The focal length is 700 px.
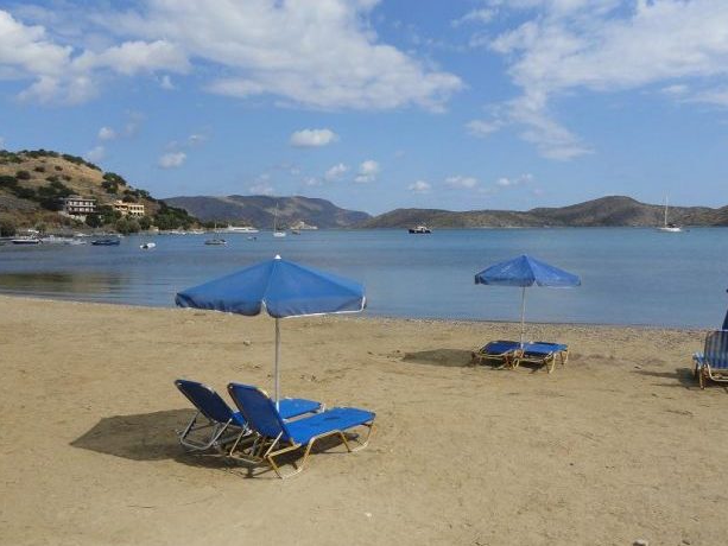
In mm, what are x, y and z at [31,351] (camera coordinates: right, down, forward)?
(-5629, 1341, 12127)

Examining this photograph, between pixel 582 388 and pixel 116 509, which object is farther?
pixel 582 388

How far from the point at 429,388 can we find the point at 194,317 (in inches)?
374

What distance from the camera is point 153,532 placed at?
4831mm

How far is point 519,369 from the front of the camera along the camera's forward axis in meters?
10.9

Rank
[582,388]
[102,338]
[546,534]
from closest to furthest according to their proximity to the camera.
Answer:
[546,534]
[582,388]
[102,338]

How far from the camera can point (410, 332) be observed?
1524 centimetres

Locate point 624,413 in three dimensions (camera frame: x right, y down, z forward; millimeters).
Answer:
(3037, 1644, 8034)

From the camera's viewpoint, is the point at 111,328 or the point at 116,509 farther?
the point at 111,328

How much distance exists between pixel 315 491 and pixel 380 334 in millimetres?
9535

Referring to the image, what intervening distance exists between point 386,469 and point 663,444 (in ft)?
9.28

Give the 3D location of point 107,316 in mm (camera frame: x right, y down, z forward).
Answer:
(-6406, 1087, 17809)

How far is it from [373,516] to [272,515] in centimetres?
73

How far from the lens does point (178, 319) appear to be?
55.8ft

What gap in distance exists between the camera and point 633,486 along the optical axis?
5.64 meters

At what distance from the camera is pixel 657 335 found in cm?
1494

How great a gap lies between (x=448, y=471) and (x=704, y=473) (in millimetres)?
2226

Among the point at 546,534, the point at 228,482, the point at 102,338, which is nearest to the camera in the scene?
the point at 546,534

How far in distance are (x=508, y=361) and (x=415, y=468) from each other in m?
5.26

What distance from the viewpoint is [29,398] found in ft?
28.7

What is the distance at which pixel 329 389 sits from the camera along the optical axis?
932cm

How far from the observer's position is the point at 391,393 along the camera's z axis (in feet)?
29.7
